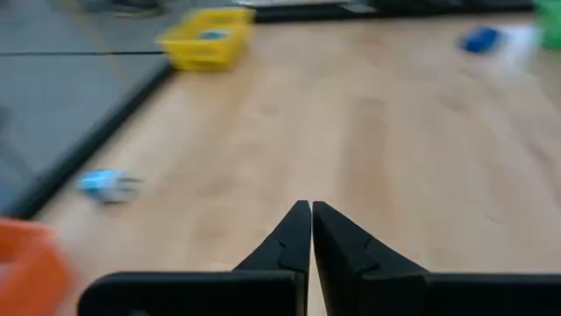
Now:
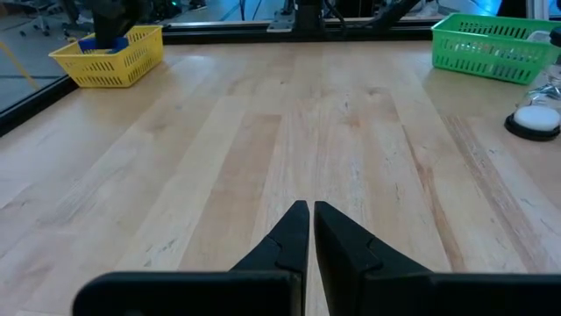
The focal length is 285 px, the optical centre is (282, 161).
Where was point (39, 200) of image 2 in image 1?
[189, 176]
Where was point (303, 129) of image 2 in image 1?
[410, 114]
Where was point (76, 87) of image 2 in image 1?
[177, 69]
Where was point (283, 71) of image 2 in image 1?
[373, 52]
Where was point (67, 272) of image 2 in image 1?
[238, 238]
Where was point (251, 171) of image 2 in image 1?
[371, 155]
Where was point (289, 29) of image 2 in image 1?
[371, 7]
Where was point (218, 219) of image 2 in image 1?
[354, 198]
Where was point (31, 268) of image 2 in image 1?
[207, 232]
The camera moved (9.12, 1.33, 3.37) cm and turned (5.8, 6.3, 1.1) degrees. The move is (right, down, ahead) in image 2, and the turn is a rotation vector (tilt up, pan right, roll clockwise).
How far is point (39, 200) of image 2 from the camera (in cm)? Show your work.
In image 1: (189, 176)
Lens distortion: small
Corrected for the turn = (189, 176) rotated by (-5.8, -6.3, -1.1) degrees = (152, 209)
Disparity in x = 152 − 39 = 113 px
Pixels from centre = 152 − 282 = -130 px
Depth = (focal length × move right − pixels from centre × move ahead) ÷ disparity = (285 × 9.12 − (-130) × 3.37) ÷ 113 = (2599.2 − (-438.1)) ÷ 113 = 3037.3 ÷ 113 = 26.9 cm
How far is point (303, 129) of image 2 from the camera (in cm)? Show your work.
In image 1: (410, 114)
Lens distortion: small
Corrected for the turn = (410, 114) rotated by (-5.8, -6.3, -1.1) degrees = (372, 143)
Disparity in x = 372 − 303 = 69 px
Pixels from centre = 372 − 282 = 90 px
Depth = (focal length × move right − pixels from centre × move ahead) ÷ disparity = (285 × 9.12 − 90 × 3.37) ÷ 69 = (2599.2 − 303.3) ÷ 69 = 2295.9 ÷ 69 = 33.3 cm
